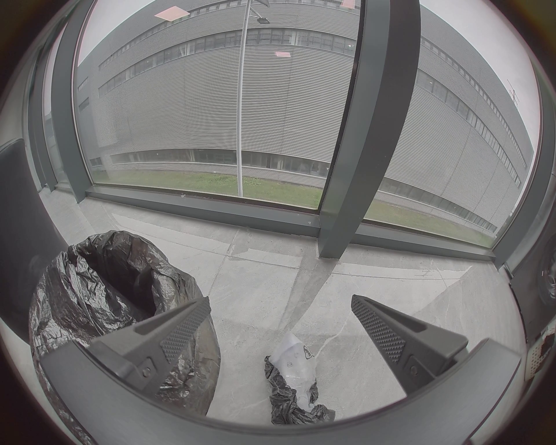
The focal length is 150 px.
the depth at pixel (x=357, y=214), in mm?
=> About 316 millimeters from the camera.
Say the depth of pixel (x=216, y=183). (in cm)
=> 50.4 centimeters from the camera.
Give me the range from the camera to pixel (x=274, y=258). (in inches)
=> Approximately 16.1 inches.
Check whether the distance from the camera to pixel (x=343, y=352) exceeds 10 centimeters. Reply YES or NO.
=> YES
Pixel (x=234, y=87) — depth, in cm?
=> Roughly 31.0 centimeters from the viewpoint.
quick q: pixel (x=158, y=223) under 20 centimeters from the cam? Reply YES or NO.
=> NO
